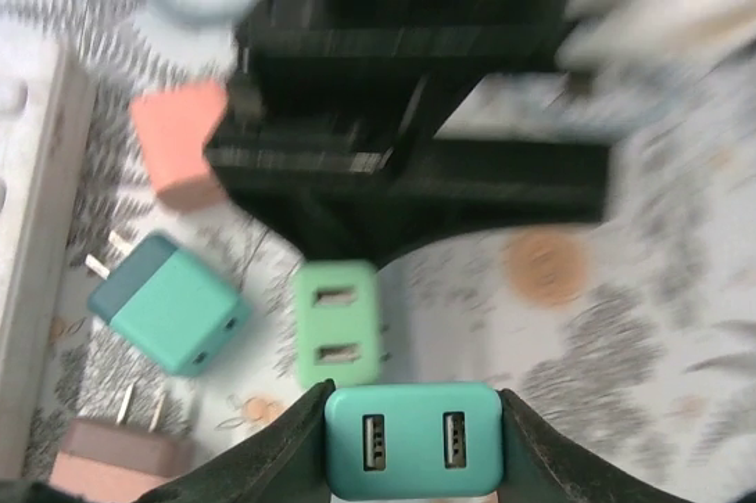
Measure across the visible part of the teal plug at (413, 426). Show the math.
True size ≈ 2.5 cm
Endpoints: (412, 383), (416, 497)
Size in the image = √((416 - 412)² + (497 - 383)²) = 114 px
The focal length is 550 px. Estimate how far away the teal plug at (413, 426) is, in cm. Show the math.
Depth = focal length · true size / size in the image = 550 · 2.5 / 114 = 12.1 cm
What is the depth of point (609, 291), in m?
0.258
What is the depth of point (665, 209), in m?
0.269
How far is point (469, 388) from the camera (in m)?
0.124
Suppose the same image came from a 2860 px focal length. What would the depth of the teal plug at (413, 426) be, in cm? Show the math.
Depth = focal length · true size / size in the image = 2860 · 2.5 / 114 = 62.7 cm
